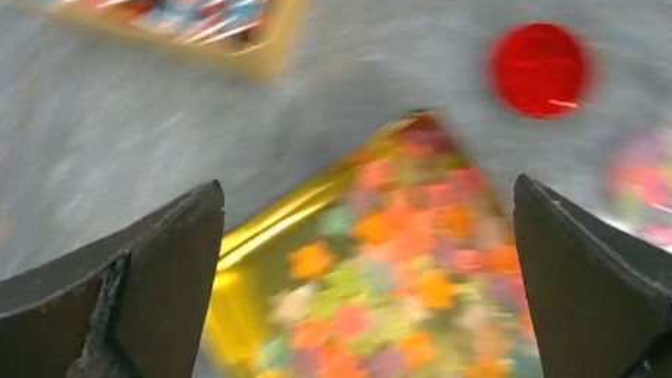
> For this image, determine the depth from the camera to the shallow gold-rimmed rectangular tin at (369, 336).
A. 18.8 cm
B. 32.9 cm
B
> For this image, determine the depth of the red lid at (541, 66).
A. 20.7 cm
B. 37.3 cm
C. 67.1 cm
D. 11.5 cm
B
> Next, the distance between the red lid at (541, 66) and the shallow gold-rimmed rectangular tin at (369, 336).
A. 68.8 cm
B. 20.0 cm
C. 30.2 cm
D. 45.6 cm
B
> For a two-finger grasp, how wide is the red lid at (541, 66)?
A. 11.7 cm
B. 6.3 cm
B
